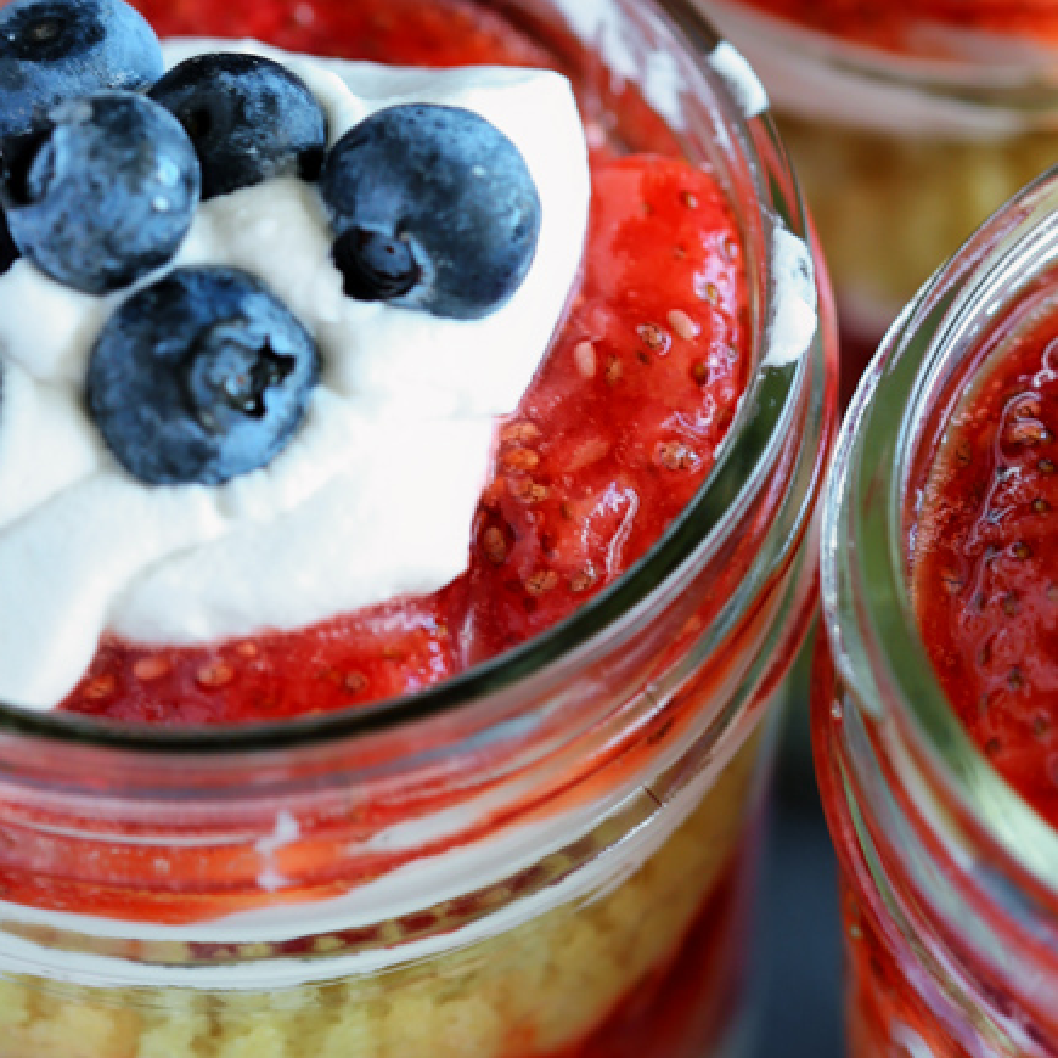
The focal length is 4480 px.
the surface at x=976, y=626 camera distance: 28 cm
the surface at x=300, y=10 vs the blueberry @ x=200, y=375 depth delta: 5 cm
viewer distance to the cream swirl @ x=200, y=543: 28 cm
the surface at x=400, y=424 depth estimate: 28 cm
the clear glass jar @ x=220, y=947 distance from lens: 28 cm
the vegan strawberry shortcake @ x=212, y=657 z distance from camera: 28 cm
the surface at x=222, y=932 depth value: 28 cm
